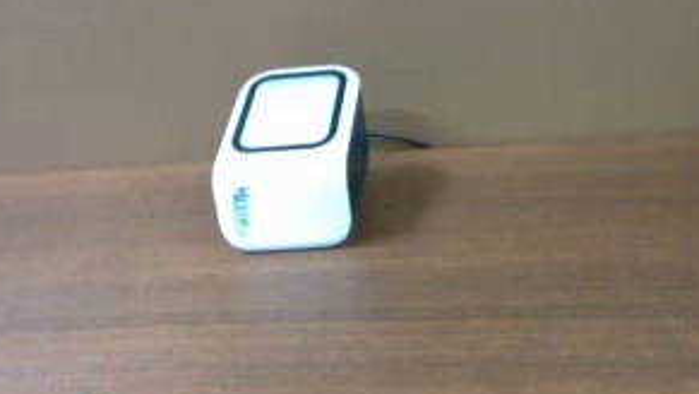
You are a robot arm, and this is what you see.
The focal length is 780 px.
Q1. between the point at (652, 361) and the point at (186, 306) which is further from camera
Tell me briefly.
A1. The point at (186, 306).

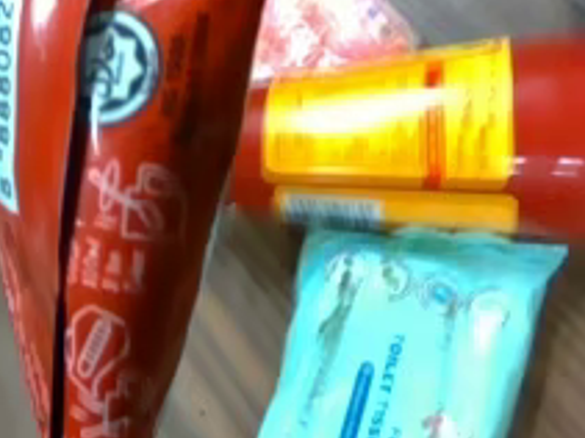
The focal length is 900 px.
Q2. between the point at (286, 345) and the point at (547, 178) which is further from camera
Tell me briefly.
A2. The point at (286, 345).

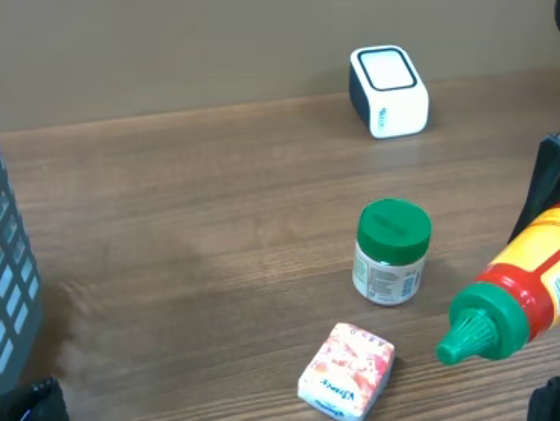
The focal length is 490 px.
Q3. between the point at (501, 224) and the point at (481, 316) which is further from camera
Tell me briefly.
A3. The point at (501, 224).

